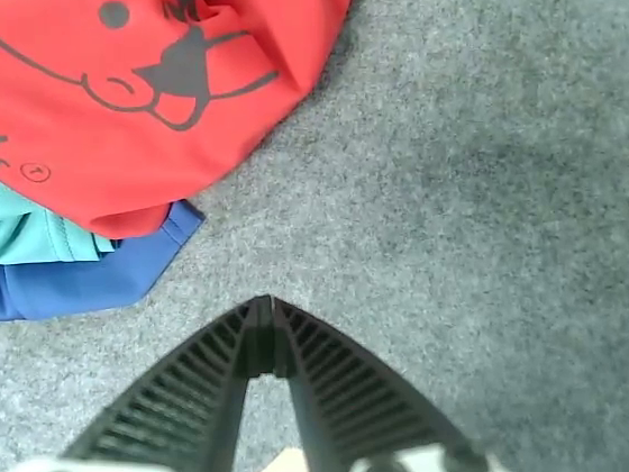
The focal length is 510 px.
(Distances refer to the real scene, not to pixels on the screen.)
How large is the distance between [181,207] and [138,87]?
0.076 metres

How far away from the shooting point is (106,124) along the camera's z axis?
19.9 cm

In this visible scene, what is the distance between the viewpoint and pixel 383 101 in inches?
9.69

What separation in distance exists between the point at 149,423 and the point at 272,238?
169mm

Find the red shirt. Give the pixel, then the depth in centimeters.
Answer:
(158,55), 17.8 centimeters

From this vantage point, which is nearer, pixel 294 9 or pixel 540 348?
pixel 294 9

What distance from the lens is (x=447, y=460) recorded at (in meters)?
0.077

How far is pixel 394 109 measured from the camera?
0.246 metres

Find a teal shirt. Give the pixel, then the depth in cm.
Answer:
(23, 236), 23.9 cm

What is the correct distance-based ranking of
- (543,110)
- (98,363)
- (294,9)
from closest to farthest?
(294,9) < (543,110) < (98,363)

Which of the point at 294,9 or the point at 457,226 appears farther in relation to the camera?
the point at 457,226

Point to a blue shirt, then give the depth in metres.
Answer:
(80, 280), 0.253 metres

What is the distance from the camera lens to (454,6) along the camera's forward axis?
0.794ft

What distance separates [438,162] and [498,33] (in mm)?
66

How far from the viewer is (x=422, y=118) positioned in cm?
24.5

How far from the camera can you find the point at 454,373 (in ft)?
0.801

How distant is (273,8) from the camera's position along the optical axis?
0.205 meters

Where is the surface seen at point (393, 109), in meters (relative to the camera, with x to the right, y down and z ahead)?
(0.038, -0.061, 0.246)

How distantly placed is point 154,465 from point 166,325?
0.623ft

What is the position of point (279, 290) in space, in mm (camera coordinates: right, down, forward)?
(-18, 27, 252)
